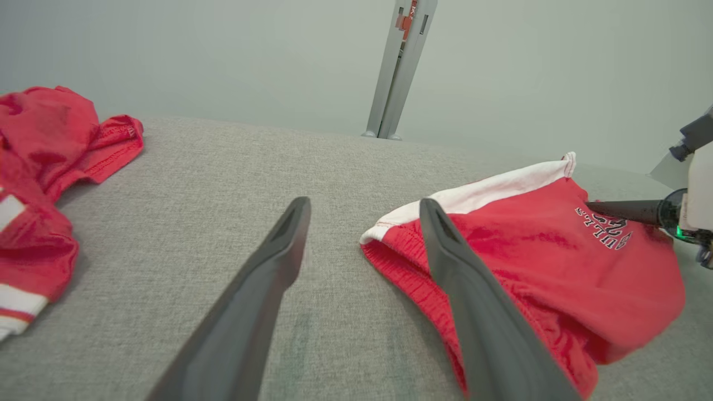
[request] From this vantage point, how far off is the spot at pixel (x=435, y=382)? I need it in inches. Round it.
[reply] 5
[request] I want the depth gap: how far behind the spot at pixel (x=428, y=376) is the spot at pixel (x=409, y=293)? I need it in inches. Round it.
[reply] 1
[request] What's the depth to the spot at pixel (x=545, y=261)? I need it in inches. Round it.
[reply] 8
